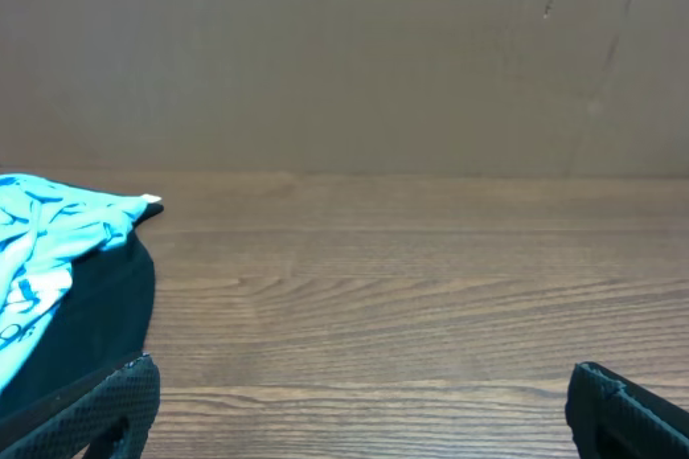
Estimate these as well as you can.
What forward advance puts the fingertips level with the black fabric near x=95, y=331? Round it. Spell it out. eighteen centimetres
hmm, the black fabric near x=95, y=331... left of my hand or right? left
